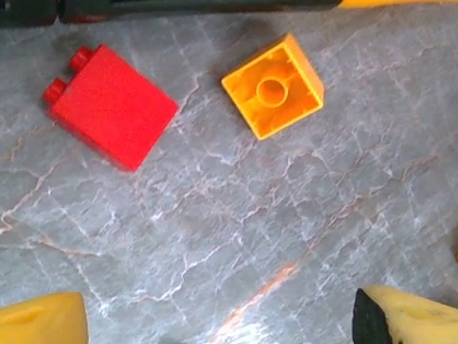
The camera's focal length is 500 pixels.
After exchanging the two side halves of this picture, would the left half contain the loose red brick located at (x=112, y=105)? Answer in JSON.
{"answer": "no"}

Which direction, right or left as seen by the camera, moves the orange brick located at (x=273, y=84) horizontally farther from the loose red brick located at (x=112, y=105)? Answer in JSON.
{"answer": "right"}

